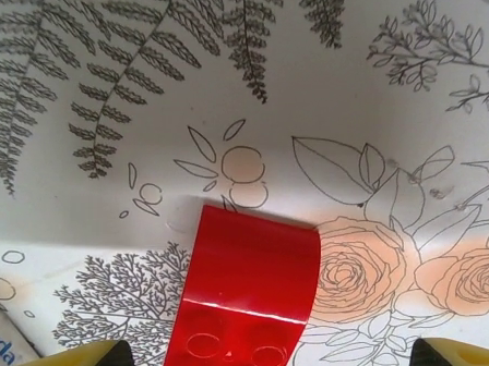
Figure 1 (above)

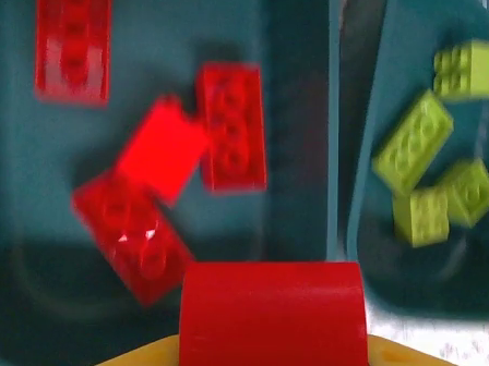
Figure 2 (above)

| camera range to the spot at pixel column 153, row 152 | 8.1 inches. |
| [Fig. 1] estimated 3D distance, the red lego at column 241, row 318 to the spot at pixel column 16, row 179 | 2.6 inches. |
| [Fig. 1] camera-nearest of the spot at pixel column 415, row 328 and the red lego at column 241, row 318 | The red lego at column 241, row 318. |
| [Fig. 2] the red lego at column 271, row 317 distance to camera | 2.8 inches. |
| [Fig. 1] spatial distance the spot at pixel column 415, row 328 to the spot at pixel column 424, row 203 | 1.8 inches. |
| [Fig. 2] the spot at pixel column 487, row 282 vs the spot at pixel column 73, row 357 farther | The spot at pixel column 487, row 282. |
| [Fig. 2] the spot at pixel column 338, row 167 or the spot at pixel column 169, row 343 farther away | The spot at pixel column 338, row 167. |
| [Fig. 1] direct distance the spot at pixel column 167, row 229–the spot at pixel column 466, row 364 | 3.0 inches. |
